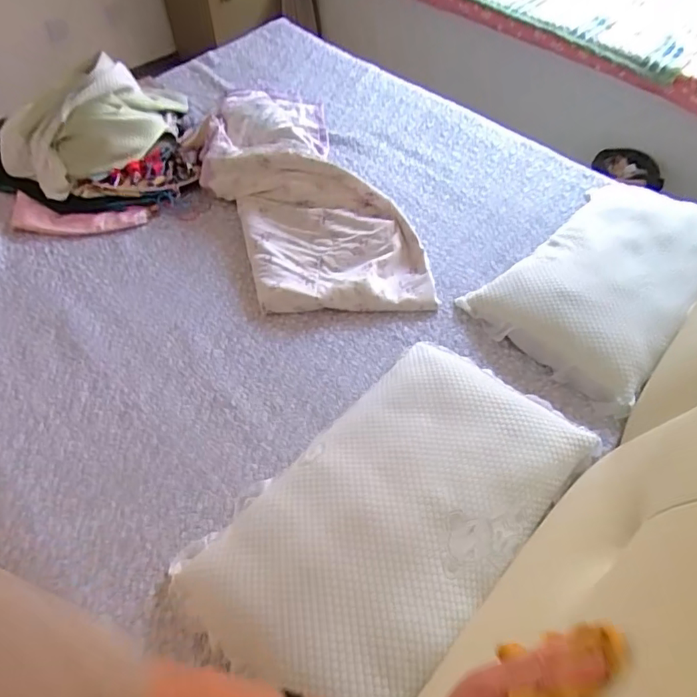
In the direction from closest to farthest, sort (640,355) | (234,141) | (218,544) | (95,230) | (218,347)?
(218,544)
(640,355)
(218,347)
(95,230)
(234,141)

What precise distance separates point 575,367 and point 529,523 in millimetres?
399

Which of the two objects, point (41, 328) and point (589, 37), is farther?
point (589, 37)

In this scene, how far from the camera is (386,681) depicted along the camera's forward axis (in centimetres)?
71.6

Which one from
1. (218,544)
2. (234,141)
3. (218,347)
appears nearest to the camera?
(218,544)

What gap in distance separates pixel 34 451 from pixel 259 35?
166.2 cm

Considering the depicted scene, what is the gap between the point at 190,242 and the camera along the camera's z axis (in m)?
1.357

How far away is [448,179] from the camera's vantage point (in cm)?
152.9

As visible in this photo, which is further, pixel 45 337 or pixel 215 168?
pixel 215 168

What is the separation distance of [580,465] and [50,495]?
0.983 metres

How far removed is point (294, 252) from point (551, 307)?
0.621m

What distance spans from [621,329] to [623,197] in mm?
452

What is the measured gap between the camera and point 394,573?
31.02 inches

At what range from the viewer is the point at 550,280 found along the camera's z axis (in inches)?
46.60

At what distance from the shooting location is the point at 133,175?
1429 mm

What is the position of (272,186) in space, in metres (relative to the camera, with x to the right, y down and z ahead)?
(-0.198, -0.422, 1.385)

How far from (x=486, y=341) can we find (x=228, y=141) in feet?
2.978

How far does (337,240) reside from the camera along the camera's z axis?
1.292 metres

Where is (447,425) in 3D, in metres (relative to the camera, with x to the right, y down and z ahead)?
(0.185, 0.144, 0.953)

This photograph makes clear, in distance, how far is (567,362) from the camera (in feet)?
3.635

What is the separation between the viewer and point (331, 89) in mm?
1759

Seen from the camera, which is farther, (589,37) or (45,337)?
(589,37)

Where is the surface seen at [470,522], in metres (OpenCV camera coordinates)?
(0.203, 0.289, 0.841)
